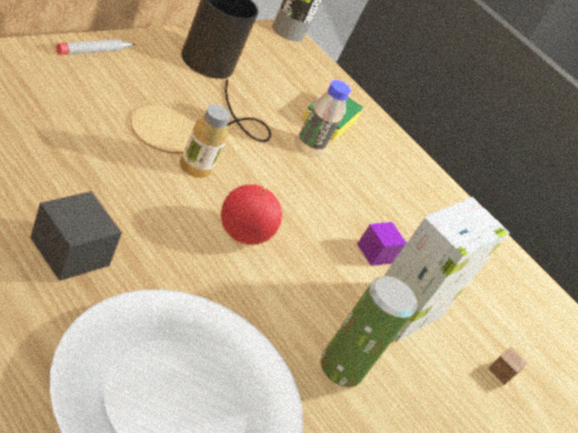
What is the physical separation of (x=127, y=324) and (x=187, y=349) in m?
0.068

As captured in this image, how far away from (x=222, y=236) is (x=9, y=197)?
251 mm

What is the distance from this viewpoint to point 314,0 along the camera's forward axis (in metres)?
1.369

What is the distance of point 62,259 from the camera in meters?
0.838

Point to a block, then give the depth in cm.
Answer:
[381, 244], 105.2 cm

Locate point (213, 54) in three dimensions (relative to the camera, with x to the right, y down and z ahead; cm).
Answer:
(-11.1, -23.8, 121.1)

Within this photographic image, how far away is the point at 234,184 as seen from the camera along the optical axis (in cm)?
108.0

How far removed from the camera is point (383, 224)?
3.536 feet

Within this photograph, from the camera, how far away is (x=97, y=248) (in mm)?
854

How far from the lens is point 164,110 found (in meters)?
1.130

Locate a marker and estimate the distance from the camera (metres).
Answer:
(92, 47), 1.154 metres

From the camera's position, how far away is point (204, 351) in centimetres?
86.0

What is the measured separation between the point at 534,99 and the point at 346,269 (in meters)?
0.560

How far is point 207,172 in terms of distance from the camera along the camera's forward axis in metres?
1.060

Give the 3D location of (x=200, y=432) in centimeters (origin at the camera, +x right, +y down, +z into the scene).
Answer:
(-8.5, 20.7, 78.8)

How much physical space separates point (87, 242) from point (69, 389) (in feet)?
0.513

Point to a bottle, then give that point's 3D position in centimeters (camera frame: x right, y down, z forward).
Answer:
(205, 142), at (-10.3, -9.2, 102.4)
